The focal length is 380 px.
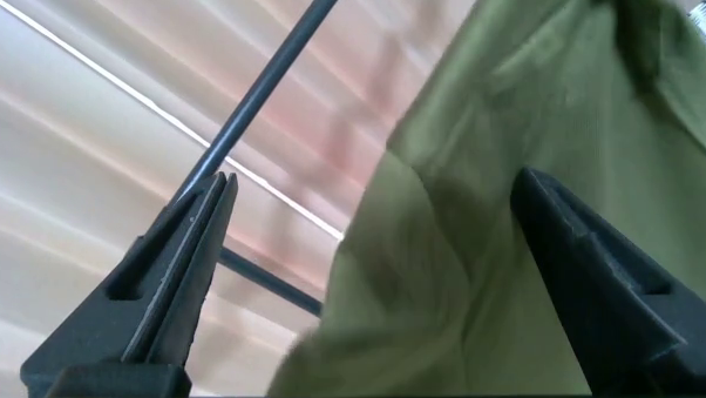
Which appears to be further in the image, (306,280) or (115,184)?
(306,280)

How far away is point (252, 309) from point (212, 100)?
38.4cm

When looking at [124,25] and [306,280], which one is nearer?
[124,25]

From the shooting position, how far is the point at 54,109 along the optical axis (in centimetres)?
51.6

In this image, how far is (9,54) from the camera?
0.479 metres

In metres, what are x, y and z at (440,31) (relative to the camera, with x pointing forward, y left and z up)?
(0.782, -0.177, 0.343)

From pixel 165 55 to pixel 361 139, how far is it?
0.358m

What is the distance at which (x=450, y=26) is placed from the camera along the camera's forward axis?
0.791 metres

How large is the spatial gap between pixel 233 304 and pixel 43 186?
347 mm

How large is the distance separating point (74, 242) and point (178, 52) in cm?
32.3

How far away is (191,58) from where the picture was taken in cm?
58.0

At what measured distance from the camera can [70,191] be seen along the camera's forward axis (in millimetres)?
541

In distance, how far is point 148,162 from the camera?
1.925ft

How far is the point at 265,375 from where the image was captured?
784mm

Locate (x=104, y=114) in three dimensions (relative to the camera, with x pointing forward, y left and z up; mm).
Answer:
(541, 359, 122)

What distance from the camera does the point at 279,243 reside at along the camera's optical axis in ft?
2.420

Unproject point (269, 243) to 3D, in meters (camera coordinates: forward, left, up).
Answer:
(0.735, 0.162, -0.085)

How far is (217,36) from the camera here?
1.929 ft

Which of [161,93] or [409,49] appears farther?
[409,49]

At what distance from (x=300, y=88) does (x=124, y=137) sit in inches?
11.31

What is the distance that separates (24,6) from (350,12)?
18.42 inches
